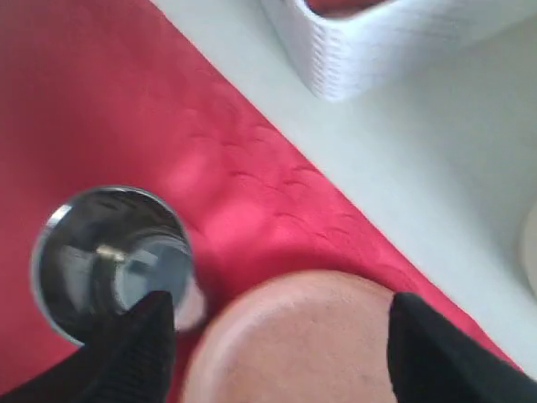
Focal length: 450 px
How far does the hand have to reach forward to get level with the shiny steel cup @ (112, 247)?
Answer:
4.3 in
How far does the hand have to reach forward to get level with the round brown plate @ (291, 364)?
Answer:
3.7 in
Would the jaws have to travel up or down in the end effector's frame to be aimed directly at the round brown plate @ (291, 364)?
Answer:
down
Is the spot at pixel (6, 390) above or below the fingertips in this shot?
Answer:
below
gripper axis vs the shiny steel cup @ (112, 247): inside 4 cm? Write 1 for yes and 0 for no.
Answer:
0
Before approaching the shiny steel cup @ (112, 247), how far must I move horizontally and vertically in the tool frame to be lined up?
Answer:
3.4 in left, 1.2 in down
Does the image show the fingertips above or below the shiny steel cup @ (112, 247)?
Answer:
below
